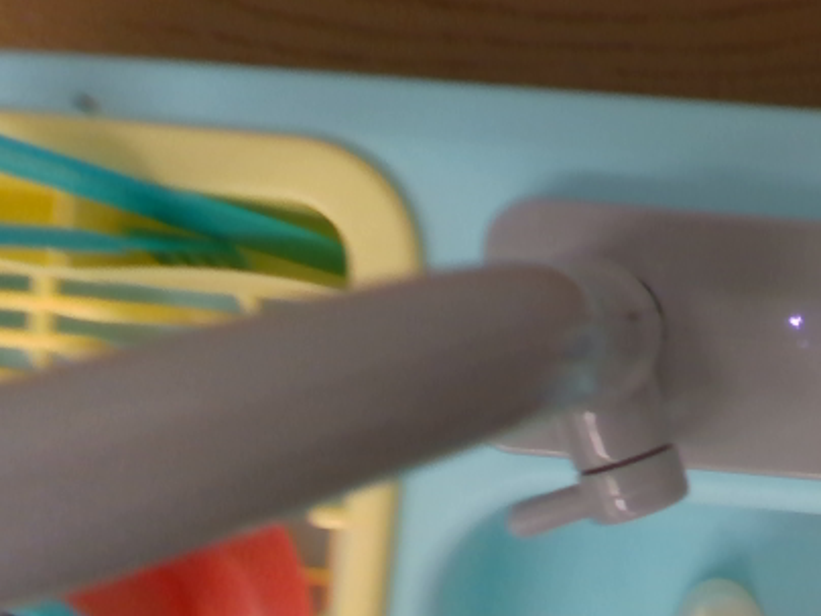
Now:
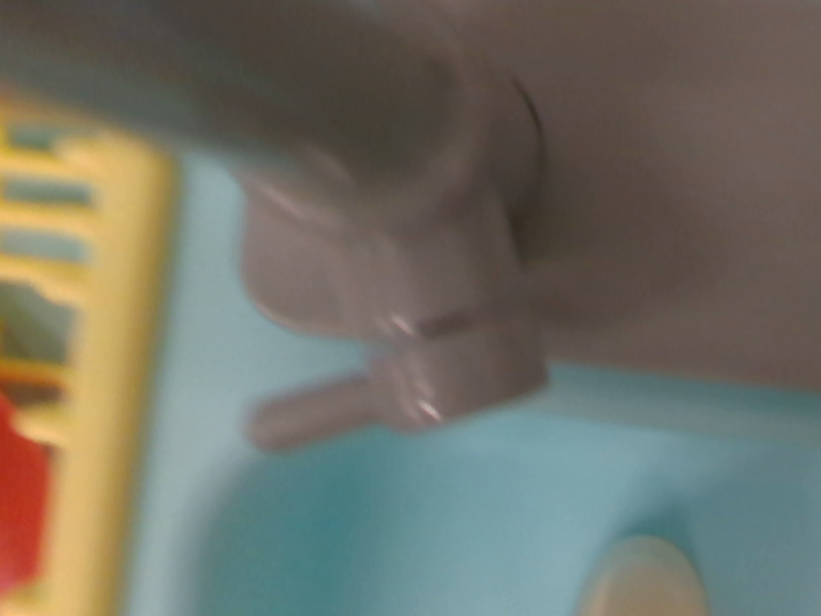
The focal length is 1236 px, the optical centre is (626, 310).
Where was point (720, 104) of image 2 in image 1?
[779, 298]
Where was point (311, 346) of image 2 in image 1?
[507, 458]
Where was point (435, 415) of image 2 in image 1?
[630, 514]
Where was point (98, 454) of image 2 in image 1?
[370, 535]
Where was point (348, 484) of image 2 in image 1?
[505, 547]
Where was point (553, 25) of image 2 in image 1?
[670, 250]
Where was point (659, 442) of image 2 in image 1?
[726, 508]
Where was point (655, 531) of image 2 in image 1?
[727, 575]
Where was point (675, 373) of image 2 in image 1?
[755, 472]
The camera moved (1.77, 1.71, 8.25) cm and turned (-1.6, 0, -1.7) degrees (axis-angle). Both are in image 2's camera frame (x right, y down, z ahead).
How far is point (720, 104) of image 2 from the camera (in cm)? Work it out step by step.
In image 1: (779, 298)
Lens distortion: small
Without the rotation = (779, 298) rotated by (1.6, 0, 1.7) degrees = (780, 268)
Parallax in y = 268 - 104 = 164 px
Pixels from centre = 268 - 310 = -42 px
Depth = (focal length · move down - pixels from centre · move ahead) / parallax = (1236 · 1.71 - (-42) · 8.25) / 164 = (2113.56 - (-346.5)) / 164 = 2460.06 / 164 = 15.0 cm
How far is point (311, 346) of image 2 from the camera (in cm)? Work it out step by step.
In image 1: (507, 458)
Lens distortion: small
Without the rotation = (507, 458) rotated by (1.6, 0, 1.7) degrees = (504, 420)
Parallax in x = 504 - 311 = 193 px
Pixels from centre = 504 - 626 = -122 px
Depth = (focal length · move right - pixels from centre · move ahead) / parallax = (1236 · 1.77 - (-122) · 8.25) / 193 = (2187.72 - (-1006.5)) / 193 = 3194.22 / 193 = 16.6 cm
